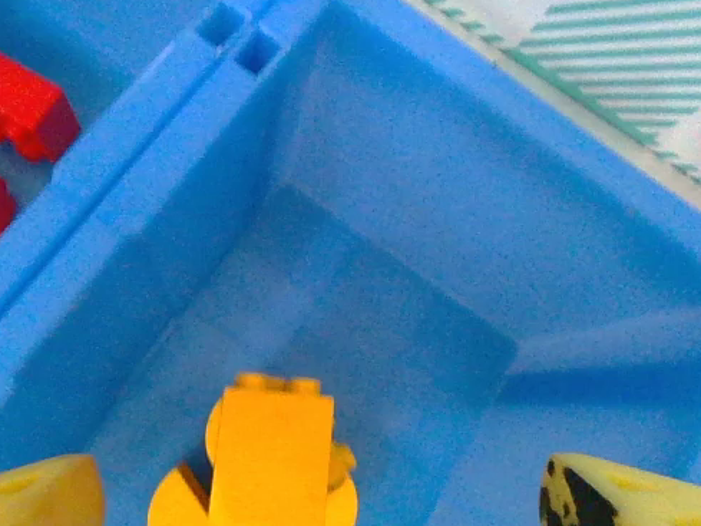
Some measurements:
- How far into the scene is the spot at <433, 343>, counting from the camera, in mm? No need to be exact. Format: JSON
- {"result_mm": 238}
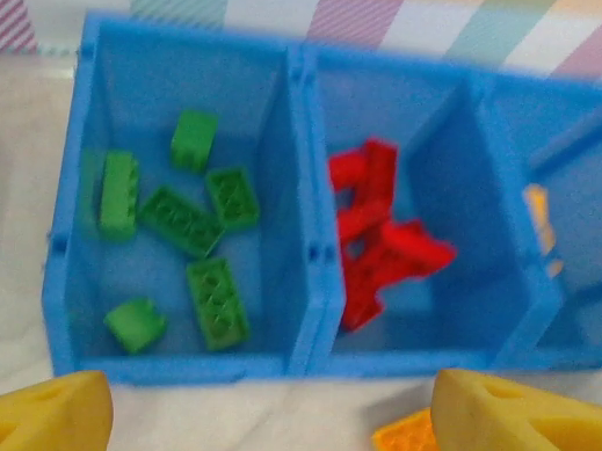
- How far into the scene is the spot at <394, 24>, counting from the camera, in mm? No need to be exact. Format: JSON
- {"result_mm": 485}
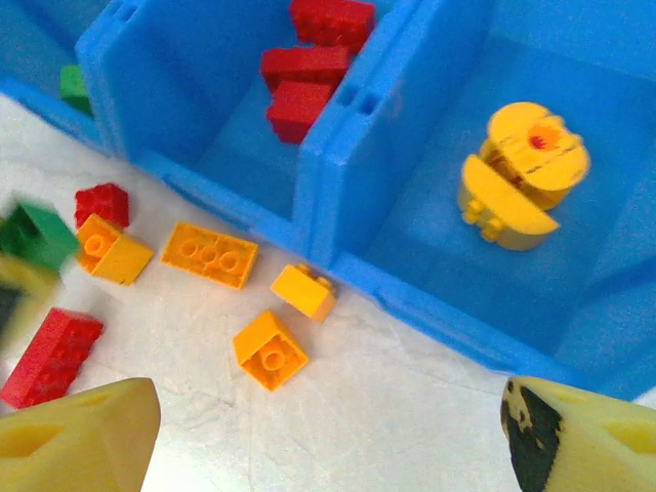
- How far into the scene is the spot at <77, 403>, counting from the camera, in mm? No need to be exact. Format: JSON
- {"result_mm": 77}
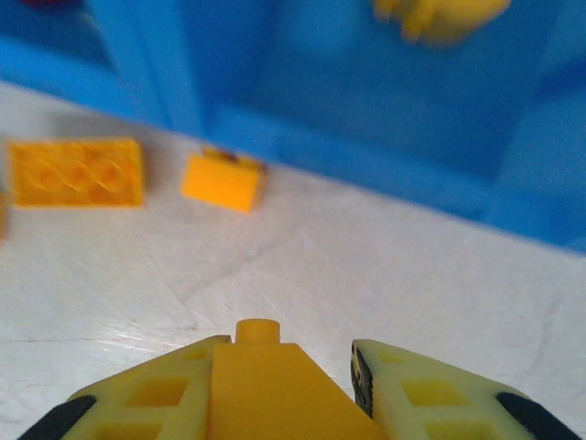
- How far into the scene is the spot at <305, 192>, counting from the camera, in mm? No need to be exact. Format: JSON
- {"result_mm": 183}
